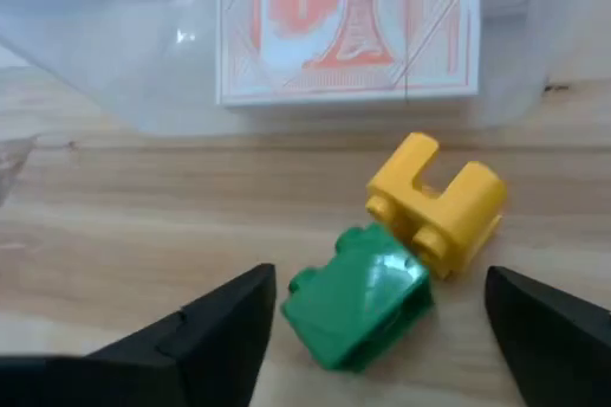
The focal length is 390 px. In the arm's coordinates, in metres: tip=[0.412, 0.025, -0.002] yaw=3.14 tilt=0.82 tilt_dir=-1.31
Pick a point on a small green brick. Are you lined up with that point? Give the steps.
Small green brick: pixel (358, 297)
Going straight down, the gripper lands at: (383, 280)
Offset right in the picture ≈ -0.002 m
Offset up in the picture ≈ -0.009 m
Picture right, in the arm's axes = (cos(yaw), sin(yaw)) = (cos(3.14), sin(3.14)) = (-1.000, 0.002)
Picture up, in the arm's axes = (-sin(yaw), cos(yaw)) = (-0.002, -1.000)
Move = offset right × picture right + offset up × picture up = -0.002 × (-1.000, 0.002) + (-0.009) × (-0.002, -1.000) = (0.002, 0.009) m
Target = tip + move = (0.412, 0.025) + (0.002, 0.009) = (0.414, 0.034) m
Distance to move = √(0.002² + 0.009²) = 0.009 m
Lined up (within 0.02 m)? 0.009 < 0.02, so yes
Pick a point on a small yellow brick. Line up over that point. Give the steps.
Small yellow brick: pixel (442, 207)
Going straight down, the gripper lands at: (383, 280)
Offset right in the picture ≈ 0.019 m
Offset up in the picture ≈ 0.012 m
Picture right, in the arm's axes = (cos(yaw), sin(yaw)) = (cos(3.14), sin(3.14)) = (-1.000, 0.002)
Picture up, in the arm's axes = (-sin(yaw), cos(yaw)) = (-0.002, -1.000)
Move = offset right × picture right + offset up × picture up = 0.019 × (-1.000, 0.002) + 0.012 × (-0.002, -1.000) = (-0.019, -0.012) m
Target = tip + move = (0.412, 0.025) + (-0.019, -0.012) = (0.393, 0.013) m
Distance to move = √((-0.019)² + (-0.012)²) = 0.022 m
Lined up to begin with (within 0.02 m)? 0.022 ≥ 0.02, so no
